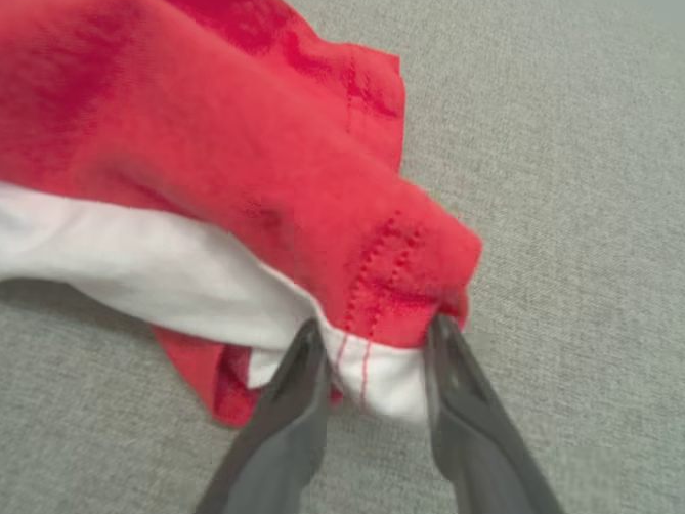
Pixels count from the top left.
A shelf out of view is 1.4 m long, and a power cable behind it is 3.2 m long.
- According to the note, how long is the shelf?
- 1.4 m
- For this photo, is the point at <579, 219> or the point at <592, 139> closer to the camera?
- The point at <579, 219>
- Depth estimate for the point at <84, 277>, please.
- 105 millimeters
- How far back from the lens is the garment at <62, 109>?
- 105 millimeters
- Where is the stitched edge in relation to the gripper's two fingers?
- Between the two fingers
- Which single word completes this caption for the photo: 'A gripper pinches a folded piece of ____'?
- Fabric
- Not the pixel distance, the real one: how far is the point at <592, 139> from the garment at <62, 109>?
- 184 millimeters
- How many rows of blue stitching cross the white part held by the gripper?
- The stitching there is red, not blue, and it runs in two rows.
